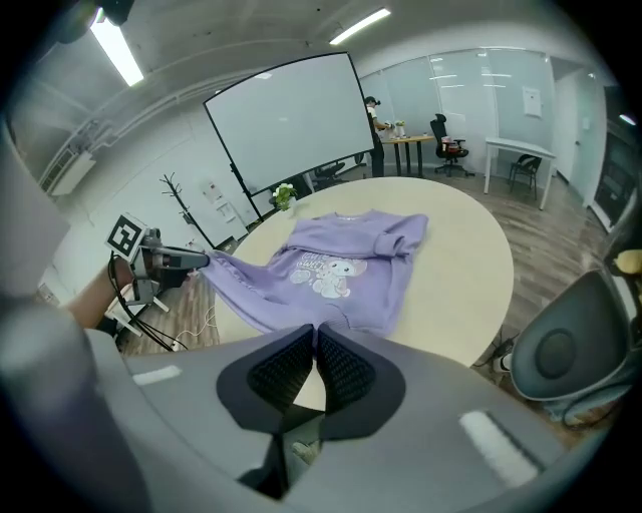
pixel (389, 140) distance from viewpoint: 211cm
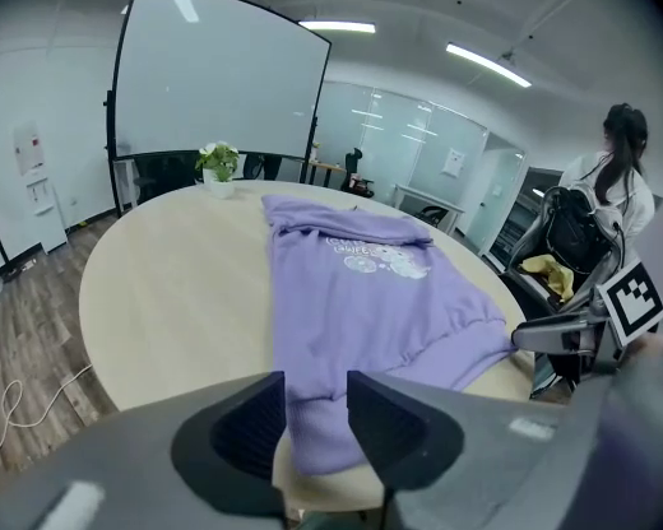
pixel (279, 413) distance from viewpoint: 8cm
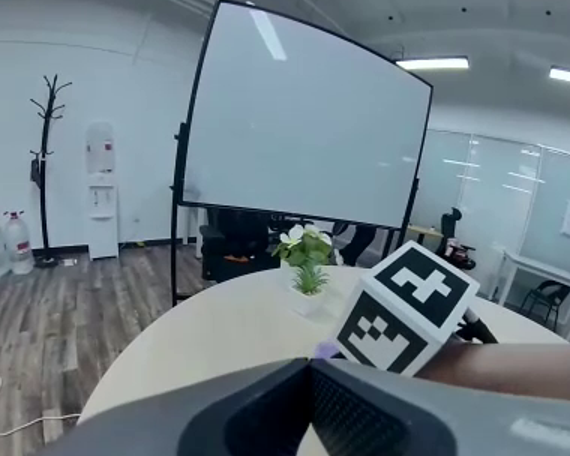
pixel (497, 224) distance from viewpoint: 250cm
